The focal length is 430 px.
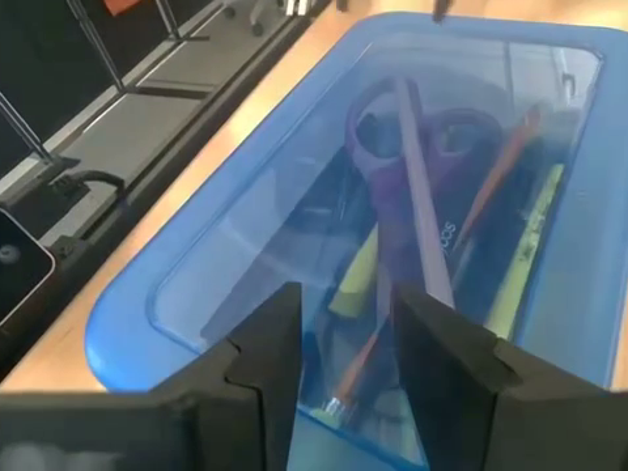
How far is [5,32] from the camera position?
1695 millimetres

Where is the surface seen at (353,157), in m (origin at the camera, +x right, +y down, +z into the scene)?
(0.019, -0.037, 0.202)

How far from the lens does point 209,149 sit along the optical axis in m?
0.27

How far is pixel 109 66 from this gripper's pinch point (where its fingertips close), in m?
2.40

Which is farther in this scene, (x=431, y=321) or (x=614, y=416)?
(x=431, y=321)

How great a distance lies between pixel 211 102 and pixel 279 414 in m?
0.27

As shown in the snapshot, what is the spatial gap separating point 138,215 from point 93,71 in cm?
218.7

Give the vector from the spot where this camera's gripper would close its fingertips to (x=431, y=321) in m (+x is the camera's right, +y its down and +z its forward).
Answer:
(0.012, -0.002, -0.028)

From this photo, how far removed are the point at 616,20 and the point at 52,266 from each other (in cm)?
36.9

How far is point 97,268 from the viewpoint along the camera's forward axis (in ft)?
0.73

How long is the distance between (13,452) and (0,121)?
7.045 ft

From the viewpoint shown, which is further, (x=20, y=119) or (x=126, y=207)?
(x=20, y=119)

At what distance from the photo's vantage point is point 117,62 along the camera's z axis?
213.8cm

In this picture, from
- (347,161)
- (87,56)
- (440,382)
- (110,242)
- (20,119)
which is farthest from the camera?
(87,56)

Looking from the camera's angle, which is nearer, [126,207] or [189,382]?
[189,382]

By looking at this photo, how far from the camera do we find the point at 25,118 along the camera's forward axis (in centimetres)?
179.0

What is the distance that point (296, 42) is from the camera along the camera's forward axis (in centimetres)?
34.5

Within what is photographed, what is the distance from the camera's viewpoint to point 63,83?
1.91 m

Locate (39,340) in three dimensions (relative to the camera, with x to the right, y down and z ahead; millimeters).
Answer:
(-129, 50, 197)

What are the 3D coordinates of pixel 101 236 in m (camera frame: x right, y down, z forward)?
(-0.116, 0.000, 0.229)

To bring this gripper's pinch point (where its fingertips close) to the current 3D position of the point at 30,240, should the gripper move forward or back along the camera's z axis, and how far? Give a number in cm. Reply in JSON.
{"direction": "forward", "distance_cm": 8.5}

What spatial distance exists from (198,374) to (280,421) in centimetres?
1.9

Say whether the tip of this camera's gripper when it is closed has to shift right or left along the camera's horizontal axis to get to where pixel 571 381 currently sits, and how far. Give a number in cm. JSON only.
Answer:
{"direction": "right", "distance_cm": 2.6}

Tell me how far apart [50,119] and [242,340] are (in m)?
2.22

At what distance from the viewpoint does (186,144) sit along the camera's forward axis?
0.893ft

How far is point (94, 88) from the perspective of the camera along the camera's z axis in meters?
2.05

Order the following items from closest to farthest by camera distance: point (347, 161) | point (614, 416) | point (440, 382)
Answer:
1. point (614, 416)
2. point (440, 382)
3. point (347, 161)
